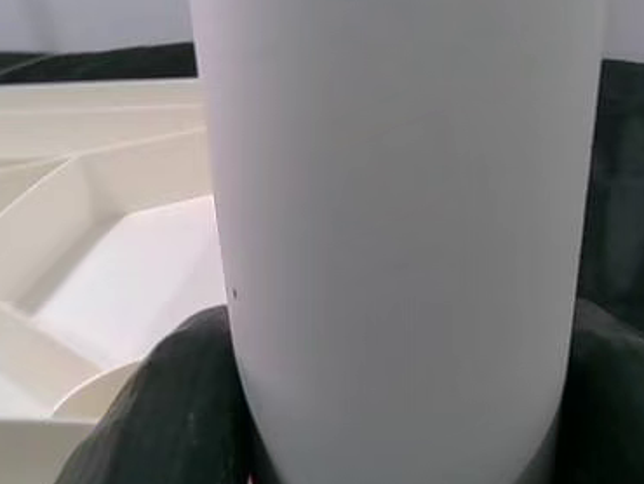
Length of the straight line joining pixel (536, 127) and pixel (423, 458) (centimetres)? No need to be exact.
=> 3 centimetres
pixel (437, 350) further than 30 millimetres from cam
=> yes
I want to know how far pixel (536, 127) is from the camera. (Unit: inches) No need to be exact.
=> 2 inches
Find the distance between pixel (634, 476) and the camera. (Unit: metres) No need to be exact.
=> 0.06 metres
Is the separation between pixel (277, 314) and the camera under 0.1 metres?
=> yes
